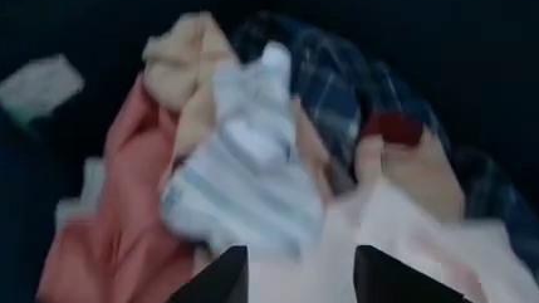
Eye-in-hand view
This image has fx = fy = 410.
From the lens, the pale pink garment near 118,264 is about 22.2 cm away.
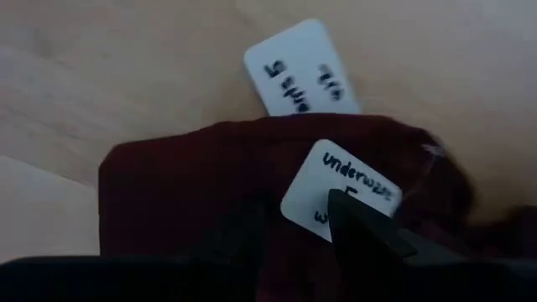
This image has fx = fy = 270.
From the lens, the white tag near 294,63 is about 11.3 cm away.
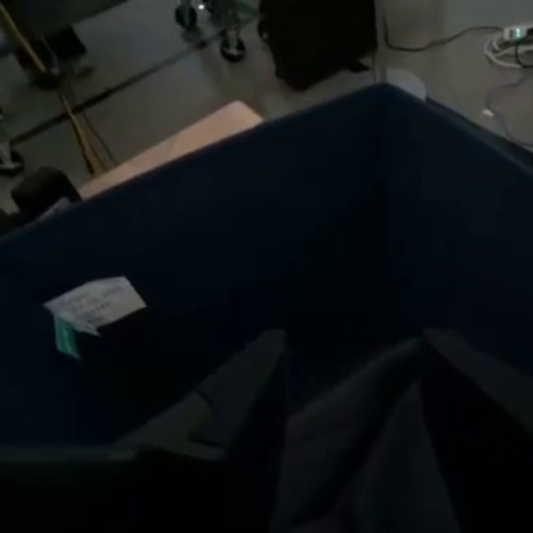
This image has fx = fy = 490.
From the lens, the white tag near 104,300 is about 30.7 cm away.
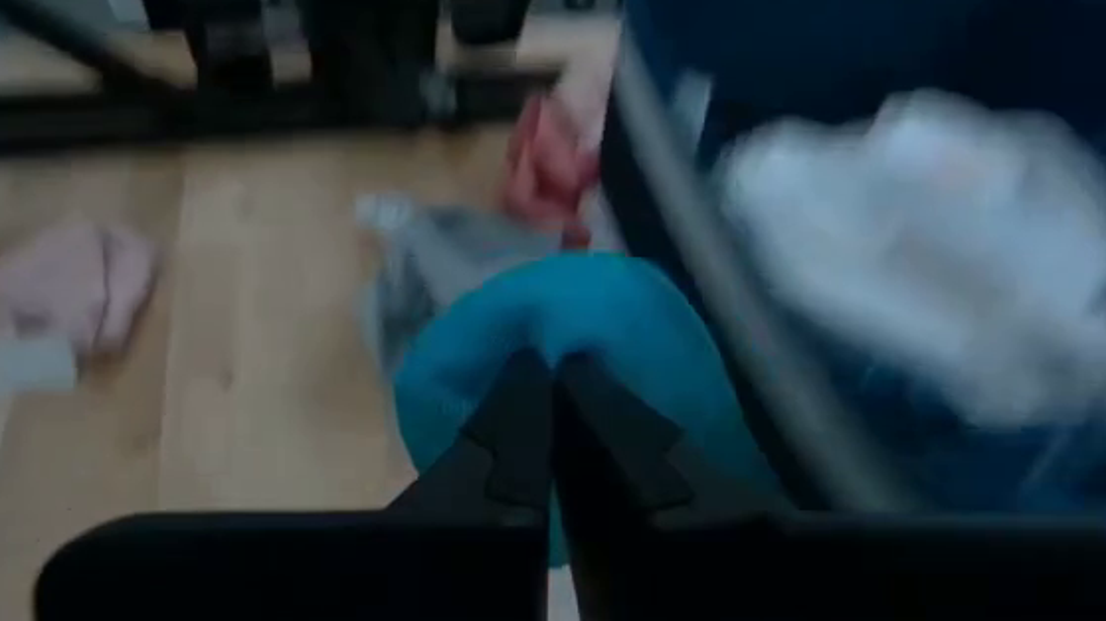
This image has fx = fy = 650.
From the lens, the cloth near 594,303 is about 11.9 cm away.
